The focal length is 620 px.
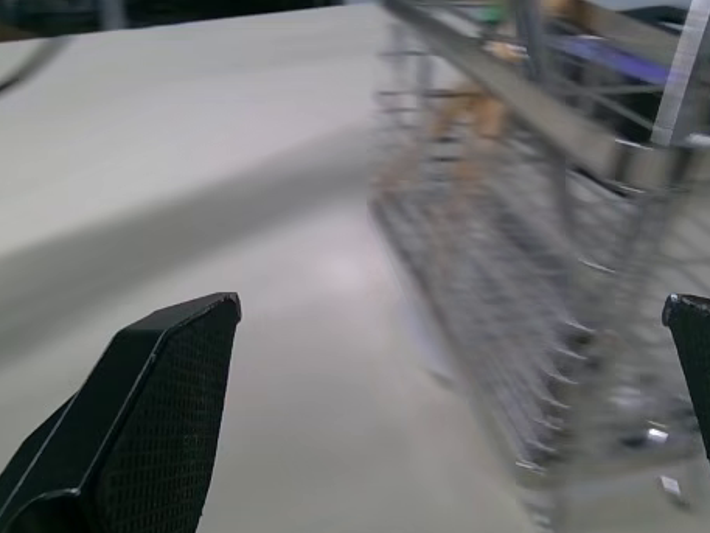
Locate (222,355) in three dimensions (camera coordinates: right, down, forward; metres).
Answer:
(-0.020, 0.014, 0.093)

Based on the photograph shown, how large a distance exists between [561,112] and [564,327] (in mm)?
69

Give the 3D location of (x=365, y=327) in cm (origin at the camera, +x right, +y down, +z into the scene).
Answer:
(0.5, 3.0, 30.7)

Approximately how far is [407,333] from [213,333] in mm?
222

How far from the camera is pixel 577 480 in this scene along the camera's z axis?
22.1 centimetres

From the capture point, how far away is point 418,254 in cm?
32.3

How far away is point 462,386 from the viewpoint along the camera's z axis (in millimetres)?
271

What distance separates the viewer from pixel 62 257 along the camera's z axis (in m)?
0.345

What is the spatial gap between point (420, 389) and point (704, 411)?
18.8cm

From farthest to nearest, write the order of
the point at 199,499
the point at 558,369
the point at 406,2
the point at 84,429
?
the point at 406,2 → the point at 558,369 → the point at 199,499 → the point at 84,429

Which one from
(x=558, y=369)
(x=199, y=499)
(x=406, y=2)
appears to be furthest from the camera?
(x=406, y=2)

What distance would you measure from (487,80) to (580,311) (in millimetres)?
79

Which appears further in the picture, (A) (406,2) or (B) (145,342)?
(A) (406,2)

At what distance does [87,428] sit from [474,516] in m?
0.189

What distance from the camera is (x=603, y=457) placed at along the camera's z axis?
0.716ft

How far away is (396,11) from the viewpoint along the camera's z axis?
0.275m

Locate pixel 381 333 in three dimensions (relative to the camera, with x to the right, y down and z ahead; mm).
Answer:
(13, 33, 304)

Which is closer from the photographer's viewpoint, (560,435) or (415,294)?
(560,435)

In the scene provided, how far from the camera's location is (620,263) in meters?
0.166

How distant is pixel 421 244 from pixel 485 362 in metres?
0.083

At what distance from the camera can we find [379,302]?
0.326 metres

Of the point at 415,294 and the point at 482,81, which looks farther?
the point at 415,294

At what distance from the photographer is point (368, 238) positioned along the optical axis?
1.255 ft
